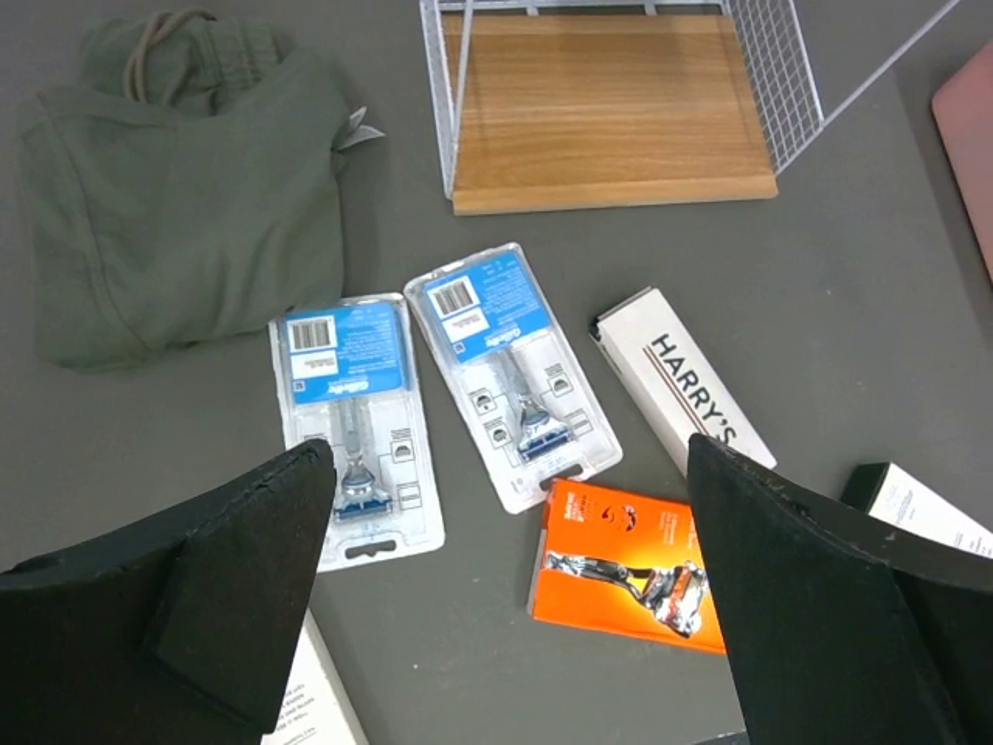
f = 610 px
Is the white box at x=649, y=348 at a distance of at most 20 cm from the gripper's fingertips, in a straight line?
A) No
B) Yes
=> A
Would a person carrying the blister pack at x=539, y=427 over to the white label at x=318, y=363 have to move it toward the right or the left side of the photo?
A) left
B) right
=> A
